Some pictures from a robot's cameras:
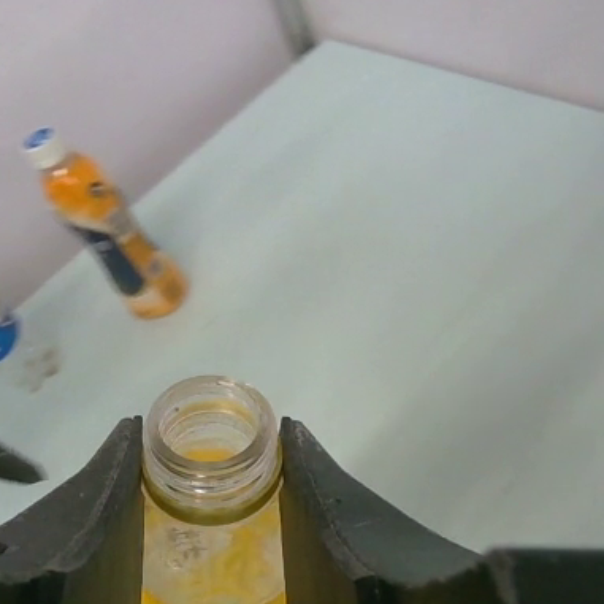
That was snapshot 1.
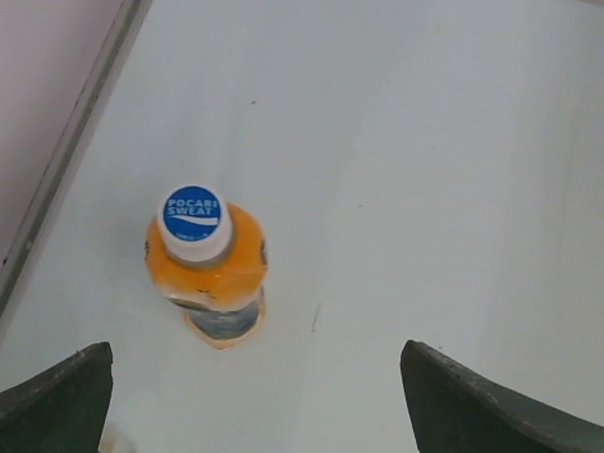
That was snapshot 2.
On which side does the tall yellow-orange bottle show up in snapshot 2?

left

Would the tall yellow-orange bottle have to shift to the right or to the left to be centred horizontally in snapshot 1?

right

